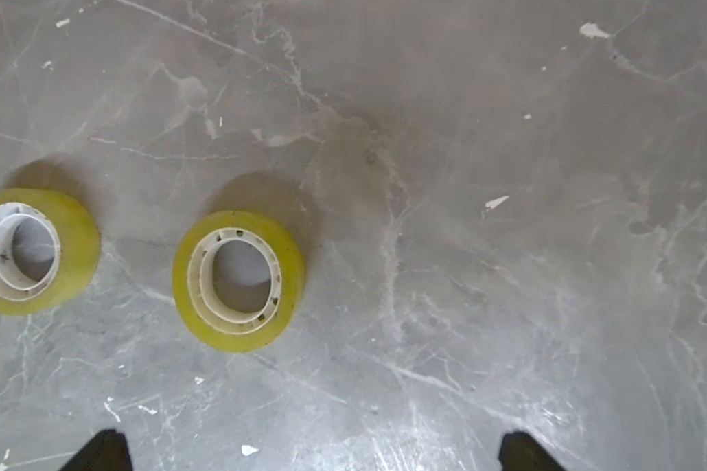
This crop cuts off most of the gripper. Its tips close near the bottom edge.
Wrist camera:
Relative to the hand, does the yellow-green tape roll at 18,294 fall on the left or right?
left
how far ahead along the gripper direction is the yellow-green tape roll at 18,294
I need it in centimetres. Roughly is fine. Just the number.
8
